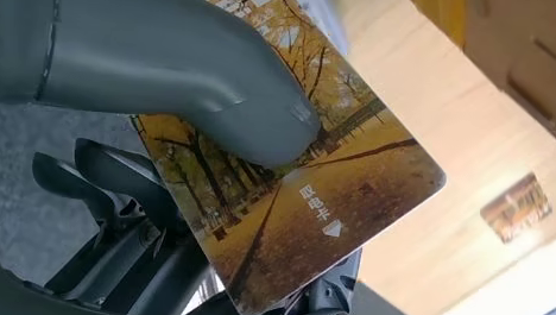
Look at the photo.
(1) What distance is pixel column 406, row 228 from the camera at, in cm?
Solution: about 38.9 cm
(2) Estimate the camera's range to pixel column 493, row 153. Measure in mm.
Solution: about 364 mm
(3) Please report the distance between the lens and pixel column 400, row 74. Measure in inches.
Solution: about 11.2 in
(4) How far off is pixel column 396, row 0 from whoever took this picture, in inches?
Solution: about 9.9 in
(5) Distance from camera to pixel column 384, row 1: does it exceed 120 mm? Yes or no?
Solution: yes
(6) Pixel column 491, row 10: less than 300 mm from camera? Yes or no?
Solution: yes
